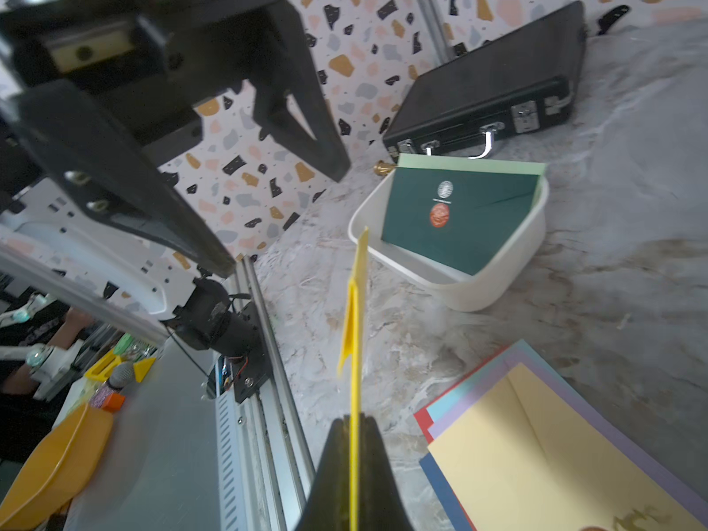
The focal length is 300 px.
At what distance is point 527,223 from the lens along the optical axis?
27.0 cm

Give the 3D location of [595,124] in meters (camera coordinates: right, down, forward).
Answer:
(0.306, -0.167, 0.374)

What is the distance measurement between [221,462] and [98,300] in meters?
0.518

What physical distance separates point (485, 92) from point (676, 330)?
36.4 cm

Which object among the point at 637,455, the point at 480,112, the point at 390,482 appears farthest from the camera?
the point at 480,112

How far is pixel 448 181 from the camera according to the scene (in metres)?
0.375

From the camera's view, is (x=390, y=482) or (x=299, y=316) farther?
(x=299, y=316)

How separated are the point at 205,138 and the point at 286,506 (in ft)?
2.172

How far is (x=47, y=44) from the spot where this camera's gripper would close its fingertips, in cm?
15.9

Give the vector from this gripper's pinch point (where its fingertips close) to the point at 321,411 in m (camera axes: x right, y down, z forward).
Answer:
(-0.041, 0.116, 0.267)

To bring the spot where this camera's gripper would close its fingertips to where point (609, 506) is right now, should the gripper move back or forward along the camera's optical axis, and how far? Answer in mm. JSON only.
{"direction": "forward", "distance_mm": 95}

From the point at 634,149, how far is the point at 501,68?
0.224 m

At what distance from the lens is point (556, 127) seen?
1.346ft

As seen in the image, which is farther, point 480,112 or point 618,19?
point 618,19

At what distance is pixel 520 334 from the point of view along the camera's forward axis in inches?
11.16

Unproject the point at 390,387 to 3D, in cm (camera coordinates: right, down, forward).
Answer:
(4.0, 12.5, 32.8)

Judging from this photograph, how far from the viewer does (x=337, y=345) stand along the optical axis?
41.1 cm

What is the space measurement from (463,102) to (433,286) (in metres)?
0.320

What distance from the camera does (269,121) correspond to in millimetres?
183

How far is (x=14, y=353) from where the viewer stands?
1066 millimetres

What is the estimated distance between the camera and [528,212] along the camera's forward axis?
0.288 m

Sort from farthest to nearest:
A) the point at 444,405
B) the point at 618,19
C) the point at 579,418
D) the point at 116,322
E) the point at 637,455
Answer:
the point at 116,322 > the point at 618,19 > the point at 444,405 > the point at 579,418 > the point at 637,455

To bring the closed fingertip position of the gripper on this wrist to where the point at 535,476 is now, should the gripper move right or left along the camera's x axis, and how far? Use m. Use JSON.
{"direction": "right", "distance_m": 0.132}

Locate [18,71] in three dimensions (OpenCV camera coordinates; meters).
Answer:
(-0.109, -0.058, 0.096)

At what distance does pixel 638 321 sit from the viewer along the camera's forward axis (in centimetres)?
23.7

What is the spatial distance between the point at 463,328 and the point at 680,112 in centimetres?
32.0
